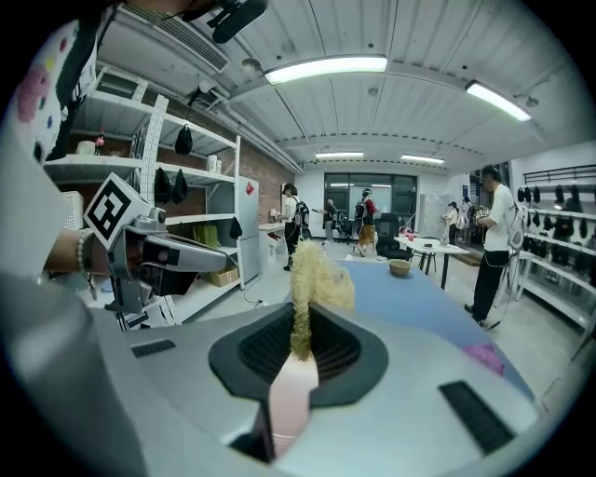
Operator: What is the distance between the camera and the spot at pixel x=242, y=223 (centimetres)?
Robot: about 172.2 centimetres
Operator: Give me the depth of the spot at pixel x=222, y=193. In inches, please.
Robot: about 64.2 inches
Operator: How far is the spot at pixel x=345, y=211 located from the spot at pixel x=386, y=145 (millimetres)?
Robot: about 2536 millimetres
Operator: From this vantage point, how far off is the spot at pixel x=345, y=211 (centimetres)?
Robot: about 480.3 centimetres
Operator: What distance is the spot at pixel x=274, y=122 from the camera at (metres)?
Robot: about 2.357 metres
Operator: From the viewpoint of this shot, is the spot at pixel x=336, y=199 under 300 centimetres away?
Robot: no
